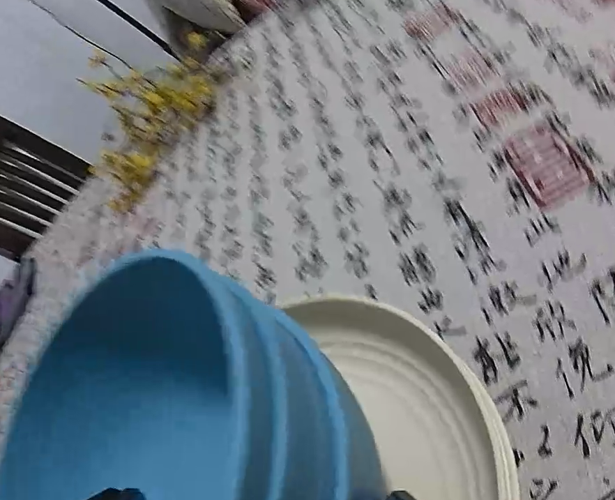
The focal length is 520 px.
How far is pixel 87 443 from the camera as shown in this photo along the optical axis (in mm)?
181

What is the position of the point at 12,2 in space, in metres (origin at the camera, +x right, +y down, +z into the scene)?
(-1.125, -1.090, 1.694)

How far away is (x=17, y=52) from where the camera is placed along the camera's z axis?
5.200ft

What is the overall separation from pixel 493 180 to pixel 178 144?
0.484 m

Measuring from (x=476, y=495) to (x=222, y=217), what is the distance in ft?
1.184

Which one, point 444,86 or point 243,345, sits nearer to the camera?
point 243,345

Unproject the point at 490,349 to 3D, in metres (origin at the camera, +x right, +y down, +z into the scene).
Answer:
(0.087, 0.043, 0.232)

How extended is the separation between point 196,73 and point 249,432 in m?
0.665

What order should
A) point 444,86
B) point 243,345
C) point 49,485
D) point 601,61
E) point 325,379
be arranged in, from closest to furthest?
point 243,345 < point 325,379 < point 49,485 < point 601,61 < point 444,86

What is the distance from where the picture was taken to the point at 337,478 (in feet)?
0.365

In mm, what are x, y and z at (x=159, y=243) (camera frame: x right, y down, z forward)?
(-157, -10, 541)

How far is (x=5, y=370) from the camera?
2.353 feet

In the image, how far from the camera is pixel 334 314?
24.2cm

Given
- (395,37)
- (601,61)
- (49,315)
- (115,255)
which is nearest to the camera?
(601,61)

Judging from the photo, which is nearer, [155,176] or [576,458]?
[576,458]

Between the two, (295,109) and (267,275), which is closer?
(267,275)

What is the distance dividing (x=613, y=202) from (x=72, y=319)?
25.0 centimetres

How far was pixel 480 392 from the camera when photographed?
173mm

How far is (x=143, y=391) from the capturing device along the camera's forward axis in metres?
0.184

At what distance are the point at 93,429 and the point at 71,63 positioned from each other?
2.008 metres

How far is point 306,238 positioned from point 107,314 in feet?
0.711

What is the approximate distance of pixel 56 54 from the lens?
1764 millimetres

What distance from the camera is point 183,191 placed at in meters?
0.575
